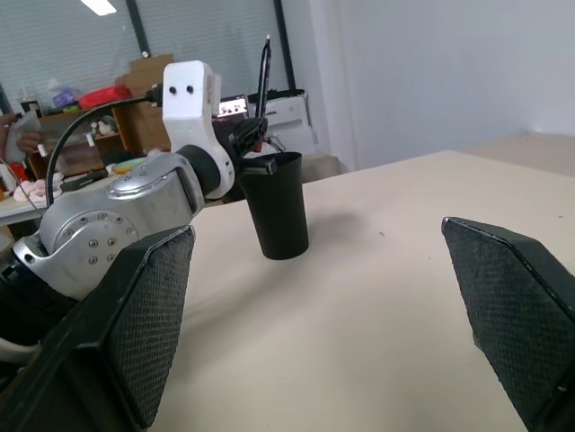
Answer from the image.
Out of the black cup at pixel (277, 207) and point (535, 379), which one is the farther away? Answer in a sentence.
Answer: Looking at the black cup at pixel (277, 207) and point (535, 379), the one further back is the black cup at pixel (277, 207).
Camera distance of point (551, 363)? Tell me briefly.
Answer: Measured from the camera, point (551, 363) is 61 mm away.
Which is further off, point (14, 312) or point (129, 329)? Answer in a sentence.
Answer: When point (14, 312) and point (129, 329) are compared by camera distance, the farther is point (14, 312).
